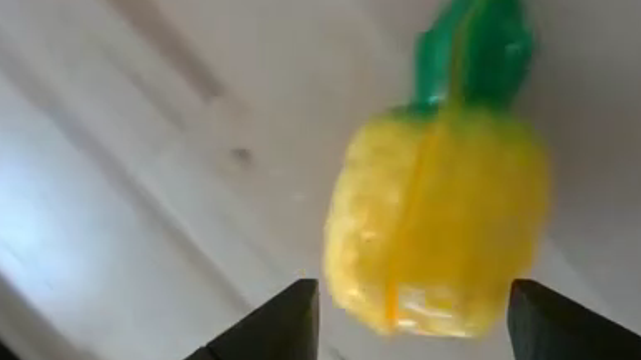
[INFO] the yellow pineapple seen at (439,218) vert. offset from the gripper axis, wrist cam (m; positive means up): 0.02
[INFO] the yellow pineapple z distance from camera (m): 0.11
